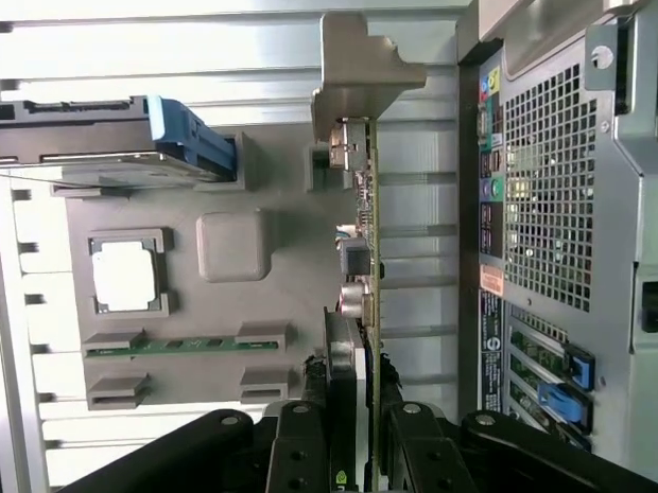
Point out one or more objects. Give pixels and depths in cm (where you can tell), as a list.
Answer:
- holder [235,248]: 17.4 cm
- silver-grey end bracket [361,78]: 10.9 cm
- gpu [363,236]

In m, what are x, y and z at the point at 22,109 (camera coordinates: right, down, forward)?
(-0.116, -0.052, 0.158)

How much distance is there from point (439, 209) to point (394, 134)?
67 mm

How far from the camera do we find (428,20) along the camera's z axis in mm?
305

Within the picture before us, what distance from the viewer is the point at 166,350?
0.296m

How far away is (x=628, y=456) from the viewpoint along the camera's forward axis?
6.41 inches

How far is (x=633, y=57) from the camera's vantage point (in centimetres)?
16.3

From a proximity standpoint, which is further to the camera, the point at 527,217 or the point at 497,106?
the point at 497,106

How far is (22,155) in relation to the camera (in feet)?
0.521

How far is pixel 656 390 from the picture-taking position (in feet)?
0.523

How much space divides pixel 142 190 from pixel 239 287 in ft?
0.330

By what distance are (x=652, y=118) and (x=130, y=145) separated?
8.05 inches

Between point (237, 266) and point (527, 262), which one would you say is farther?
point (527, 262)

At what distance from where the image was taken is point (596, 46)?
0.530 feet

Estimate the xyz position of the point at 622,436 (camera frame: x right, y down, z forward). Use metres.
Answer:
(0.118, 0.076, 0.164)

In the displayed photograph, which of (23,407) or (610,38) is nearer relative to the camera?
(610,38)

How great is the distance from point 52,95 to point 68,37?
4.4cm

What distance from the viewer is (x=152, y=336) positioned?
316 millimetres
